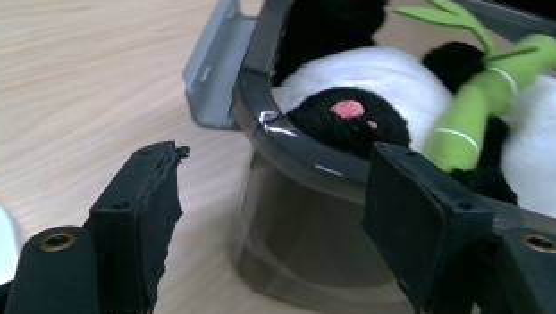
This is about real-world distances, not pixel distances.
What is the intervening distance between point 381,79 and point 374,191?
0.364ft

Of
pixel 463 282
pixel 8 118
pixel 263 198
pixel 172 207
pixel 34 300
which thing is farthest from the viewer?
pixel 8 118

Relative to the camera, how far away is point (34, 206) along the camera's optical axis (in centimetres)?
20.8

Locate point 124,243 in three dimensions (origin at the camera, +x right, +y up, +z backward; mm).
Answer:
(-29, -16, -71)

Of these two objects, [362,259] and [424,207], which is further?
[362,259]

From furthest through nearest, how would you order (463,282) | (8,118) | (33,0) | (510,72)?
(33,0), (8,118), (510,72), (463,282)

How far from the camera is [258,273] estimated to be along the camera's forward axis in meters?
0.20

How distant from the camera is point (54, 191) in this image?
0.711 ft

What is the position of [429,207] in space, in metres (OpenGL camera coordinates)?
(0.028, -0.009, -0.075)

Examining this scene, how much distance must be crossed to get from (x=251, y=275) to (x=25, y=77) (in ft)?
0.71

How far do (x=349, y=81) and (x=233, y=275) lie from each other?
12.2cm

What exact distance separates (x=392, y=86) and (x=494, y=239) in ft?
0.43

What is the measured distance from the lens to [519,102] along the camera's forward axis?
0.20 m

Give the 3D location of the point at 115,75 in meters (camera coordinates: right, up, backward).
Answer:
(-0.128, 0.064, -0.293)

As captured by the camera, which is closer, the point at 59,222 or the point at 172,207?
the point at 172,207

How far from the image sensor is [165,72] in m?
0.31

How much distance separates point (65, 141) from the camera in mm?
241

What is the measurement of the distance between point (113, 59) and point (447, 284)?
0.30 metres

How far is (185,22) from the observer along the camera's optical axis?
1.206 feet

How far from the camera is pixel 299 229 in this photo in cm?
16.4

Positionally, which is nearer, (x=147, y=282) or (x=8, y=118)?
(x=147, y=282)

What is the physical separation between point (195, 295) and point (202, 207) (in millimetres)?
55

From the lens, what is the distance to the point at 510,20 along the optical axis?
0.24m
